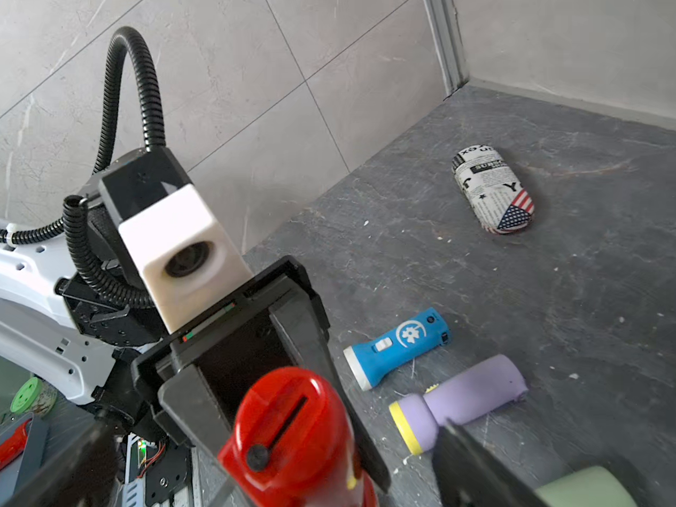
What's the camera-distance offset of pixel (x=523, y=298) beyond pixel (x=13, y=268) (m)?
roughly 0.187 meters

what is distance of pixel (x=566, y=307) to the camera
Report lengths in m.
roughly 0.409 meters

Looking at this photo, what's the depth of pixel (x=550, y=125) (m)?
roughly 0.574 meters

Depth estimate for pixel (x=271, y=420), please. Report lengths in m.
roughly 0.101 meters

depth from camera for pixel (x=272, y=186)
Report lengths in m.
roughly 0.749 meters

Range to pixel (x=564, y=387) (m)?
roughly 0.367 meters

